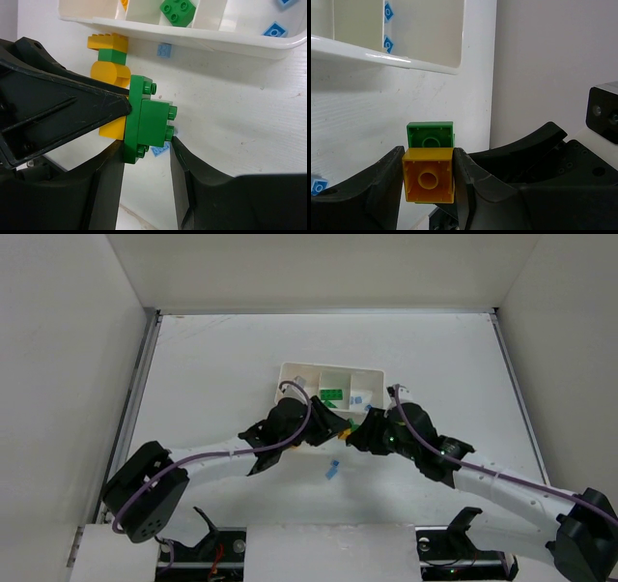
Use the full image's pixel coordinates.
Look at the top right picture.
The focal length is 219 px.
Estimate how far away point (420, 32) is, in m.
0.242
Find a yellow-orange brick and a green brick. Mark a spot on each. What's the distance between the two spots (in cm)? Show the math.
Yellow-orange brick: pixel (428, 182), depth ≈ 13.9 cm
Green brick: pixel (429, 136), depth ≈ 15.0 cm
Gap across the image ≈ 2.9 cm
Depth gap = 15.0 - 13.9 = 1.1 cm
Distance = √(gap across the image² + depth gap²) = √(2.9² + 1.1²) = 3.1 cm
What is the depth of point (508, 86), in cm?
64.6
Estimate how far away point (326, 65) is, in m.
0.201
